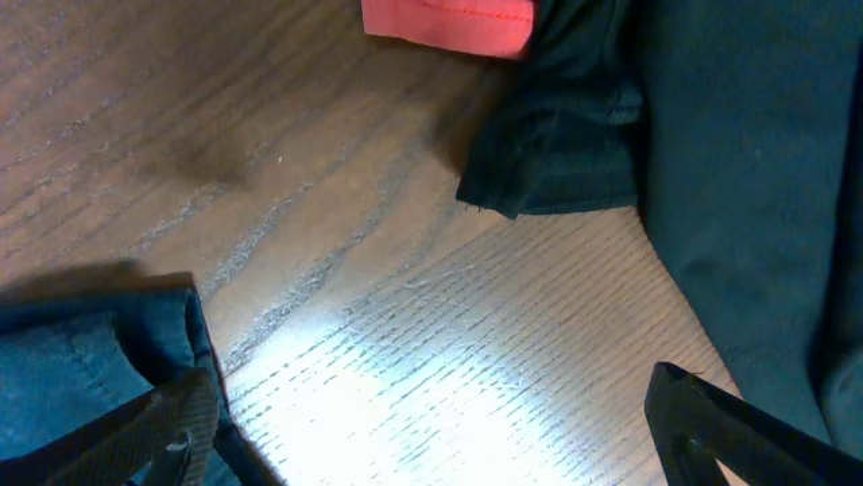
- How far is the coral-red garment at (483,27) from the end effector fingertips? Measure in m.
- 0.115 m
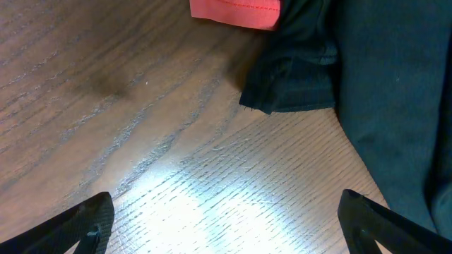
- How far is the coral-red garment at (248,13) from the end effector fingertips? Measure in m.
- 0.114 m
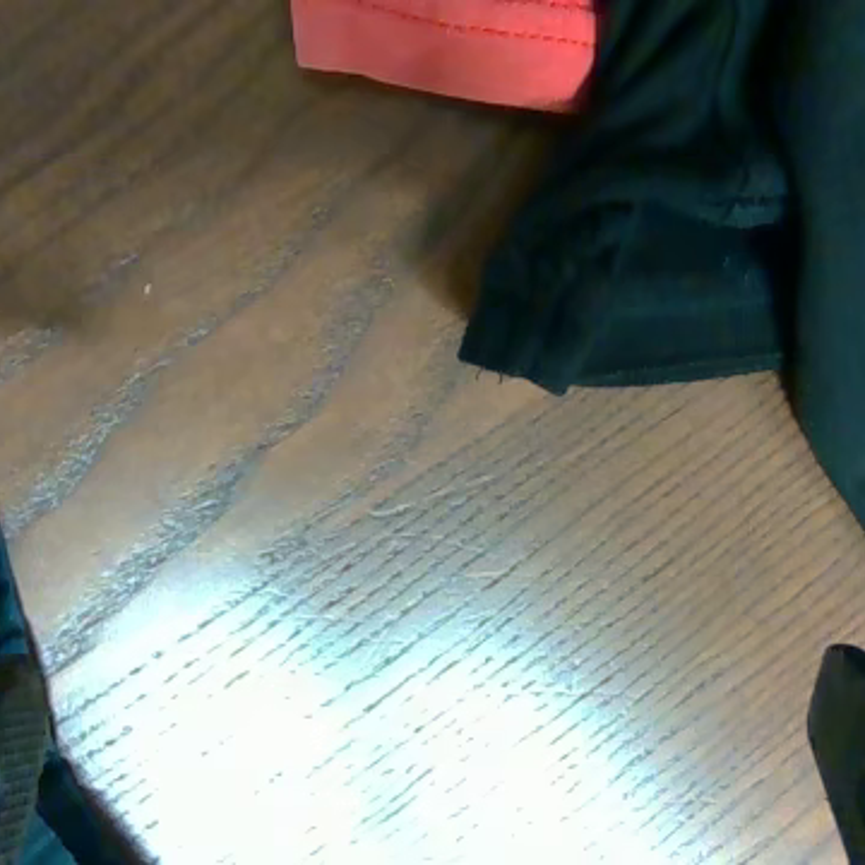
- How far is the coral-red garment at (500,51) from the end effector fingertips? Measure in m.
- 0.115 m
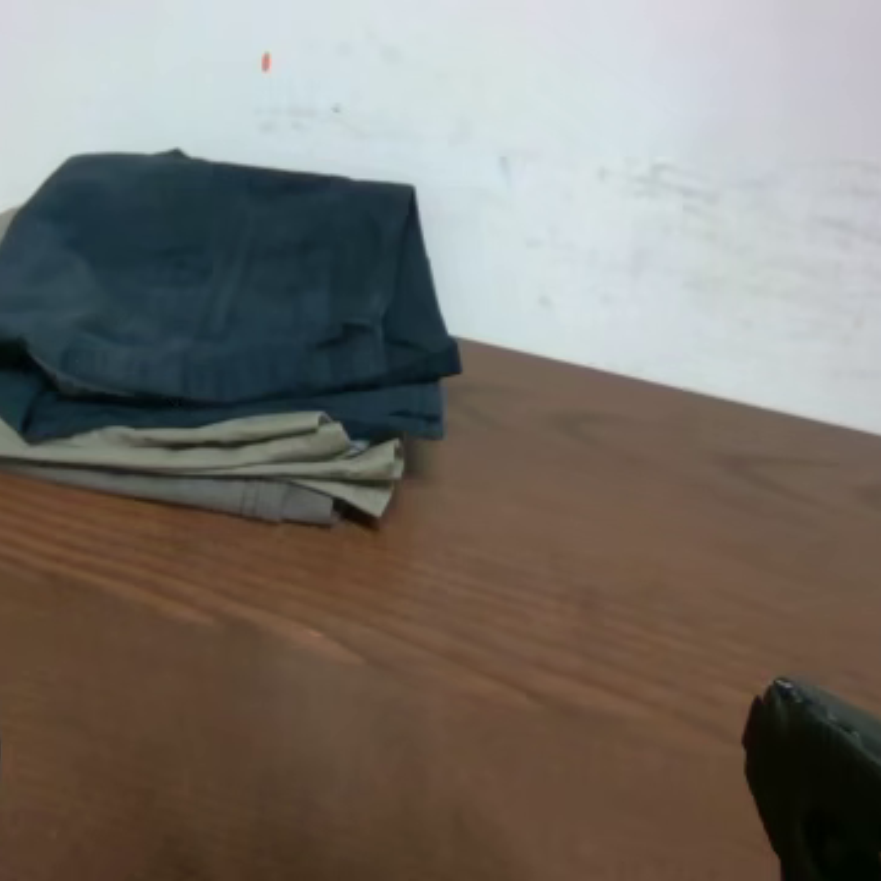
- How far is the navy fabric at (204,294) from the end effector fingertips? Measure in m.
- 0.363 m
